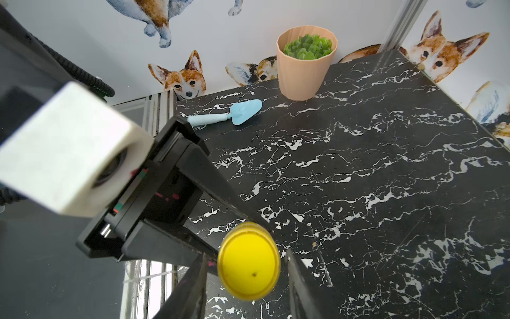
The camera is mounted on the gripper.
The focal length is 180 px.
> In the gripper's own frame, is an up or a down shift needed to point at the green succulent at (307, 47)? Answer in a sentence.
In the gripper's frame, the vertical direction toward the green succulent at (307, 47) is up.
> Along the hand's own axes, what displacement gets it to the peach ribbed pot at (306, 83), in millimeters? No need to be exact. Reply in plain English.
135 mm right, 54 mm up and 395 mm forward, relative to the hand.
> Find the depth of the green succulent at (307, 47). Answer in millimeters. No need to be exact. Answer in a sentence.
Its depth is about 395 mm.
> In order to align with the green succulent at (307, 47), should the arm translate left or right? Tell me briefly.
Easy: right.
